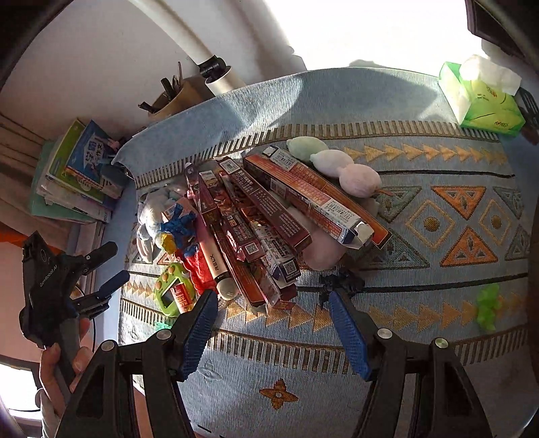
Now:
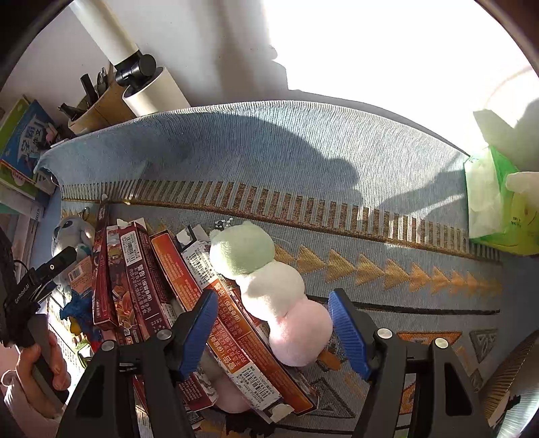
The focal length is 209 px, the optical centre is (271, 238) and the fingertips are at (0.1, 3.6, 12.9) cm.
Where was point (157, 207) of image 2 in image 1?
[241, 150]
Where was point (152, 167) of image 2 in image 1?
[228, 134]
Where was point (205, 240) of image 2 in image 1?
[284, 147]
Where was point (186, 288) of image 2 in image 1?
[277, 171]
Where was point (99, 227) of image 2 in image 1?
[191, 176]
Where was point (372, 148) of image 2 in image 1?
[371, 87]
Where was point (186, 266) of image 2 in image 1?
[274, 163]
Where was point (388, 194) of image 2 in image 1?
[391, 111]
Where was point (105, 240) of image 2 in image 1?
[200, 178]
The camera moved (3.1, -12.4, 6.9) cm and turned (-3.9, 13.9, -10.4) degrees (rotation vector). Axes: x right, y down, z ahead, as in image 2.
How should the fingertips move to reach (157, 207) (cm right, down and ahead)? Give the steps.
Match in image 1: (241, 150)
Lens distortion: too large to triangulate
Depth by eye ≈ 18.6 cm
Right of the camera ≈ -11.4 cm
Down from the camera ≈ -3.2 cm
From the fingertips = (right, down, depth) - fingertips = (-11.4, -3.2, 18.6) - (0.1, 3.6, 12.9) = (-11.5, -6.8, 5.7) cm
Between the fingers? no
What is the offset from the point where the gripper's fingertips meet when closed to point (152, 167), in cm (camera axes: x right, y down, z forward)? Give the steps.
Match in image 1: (228, 134)
Lens distortion: too large to triangulate
Depth by eye ≈ 19.7 cm
Right of the camera ≈ -13.4 cm
Down from the camera ≈ -8.0 cm
From the fingertips = (right, down, depth) - fingertips = (-13.4, -8.0, 19.7) - (0.1, 3.6, 12.9) = (-13.5, -11.6, 6.8) cm
Between the fingers? no
